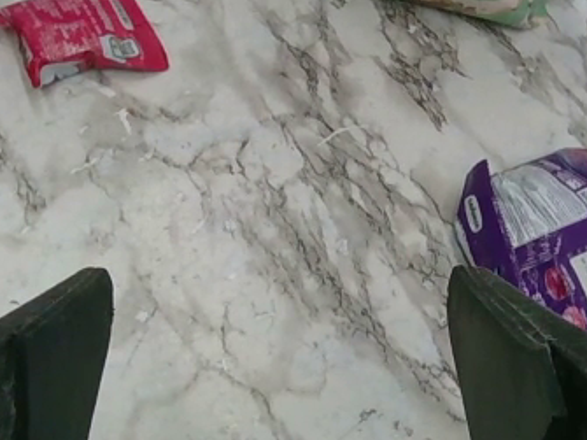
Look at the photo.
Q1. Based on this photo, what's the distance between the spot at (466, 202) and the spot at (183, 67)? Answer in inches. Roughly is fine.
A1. 8

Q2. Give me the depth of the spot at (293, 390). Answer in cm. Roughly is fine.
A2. 37

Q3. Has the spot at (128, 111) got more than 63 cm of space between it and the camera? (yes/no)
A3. no

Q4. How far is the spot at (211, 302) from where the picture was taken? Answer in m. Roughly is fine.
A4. 0.39

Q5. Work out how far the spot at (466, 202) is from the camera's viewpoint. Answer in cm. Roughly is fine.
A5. 42

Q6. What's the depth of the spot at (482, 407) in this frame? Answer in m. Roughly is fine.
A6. 0.12

